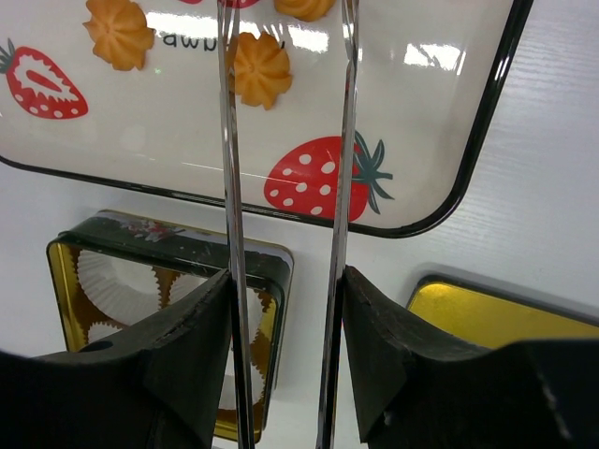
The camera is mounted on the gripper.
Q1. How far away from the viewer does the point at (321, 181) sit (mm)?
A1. 254 mm, roughly.

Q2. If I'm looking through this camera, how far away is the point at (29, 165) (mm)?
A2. It's about 270 mm away.

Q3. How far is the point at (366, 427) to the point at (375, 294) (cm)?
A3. 3.5 cm

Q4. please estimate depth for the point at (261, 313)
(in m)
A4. 0.273 m or so.

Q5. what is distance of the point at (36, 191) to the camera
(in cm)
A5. It's 29.9 cm away.

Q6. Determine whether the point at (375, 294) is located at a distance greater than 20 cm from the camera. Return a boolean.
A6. False

